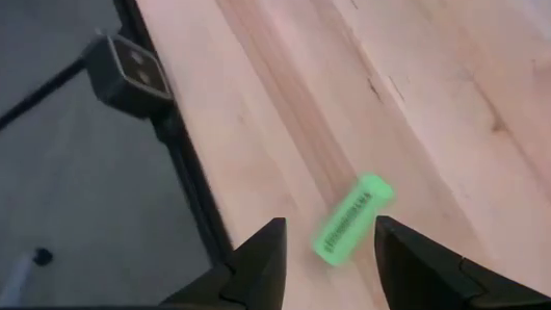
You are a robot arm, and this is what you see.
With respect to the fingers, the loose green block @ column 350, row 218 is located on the right.
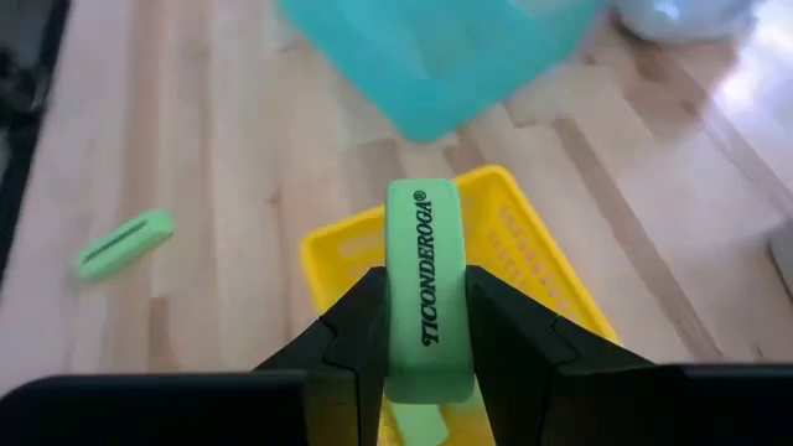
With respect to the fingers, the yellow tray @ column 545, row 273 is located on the right.
